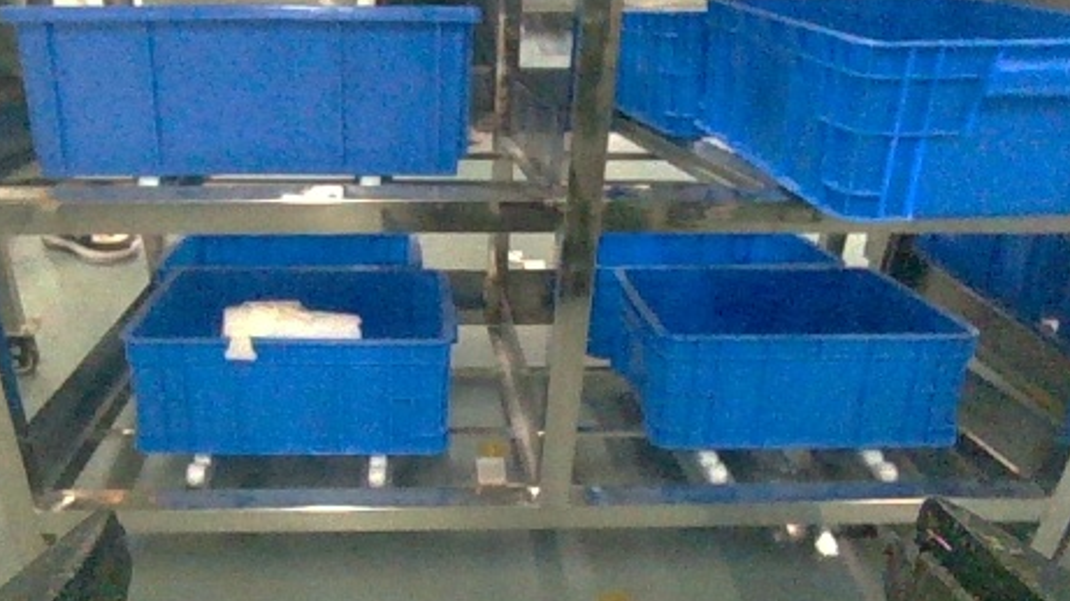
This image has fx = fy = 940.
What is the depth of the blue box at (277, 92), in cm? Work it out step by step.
Actual size ≈ 45.1 cm
Endpoints: (29, 92), (470, 92)
Size in the image = 470 - 29 = 441 px
Distance = focal length * actual size / size in the image = 940 * 45.1 / 441 = 96.1 cm
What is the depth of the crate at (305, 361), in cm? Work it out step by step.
Actual size ≈ 40.3 cm
Endpoints: (131, 361), (449, 361)
Size in the image = 449 - 131 = 318 px
Distance = focal length * actual size / size in the image = 940 * 40.3 / 318 = 119.1 cm
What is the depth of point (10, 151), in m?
1.056
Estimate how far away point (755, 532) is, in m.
1.515
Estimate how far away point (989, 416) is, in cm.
135.7
